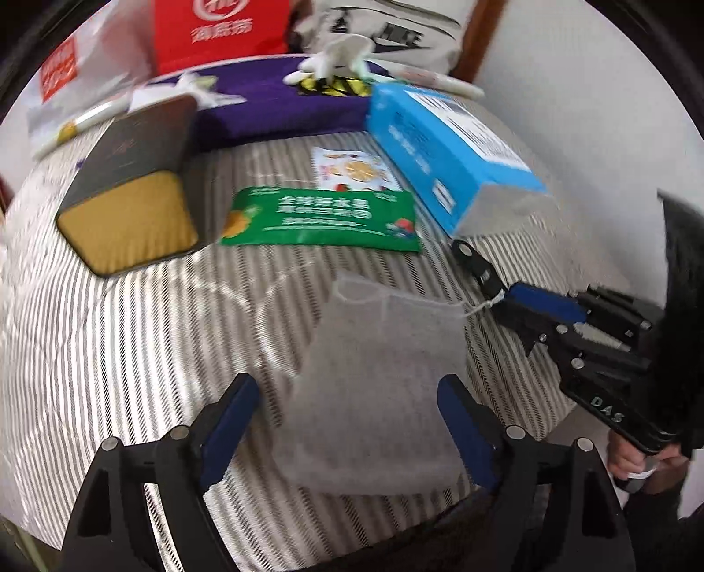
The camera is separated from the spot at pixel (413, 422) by 119 millimetres.
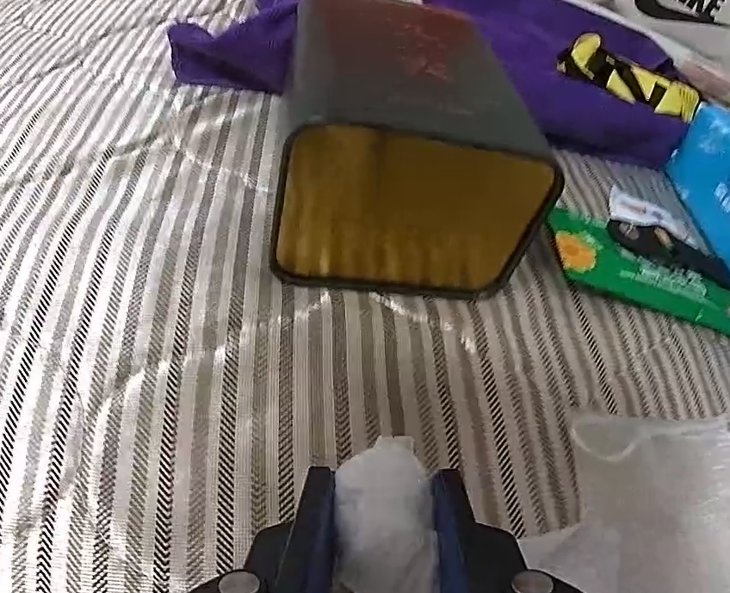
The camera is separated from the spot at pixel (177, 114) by 223 millimetres.
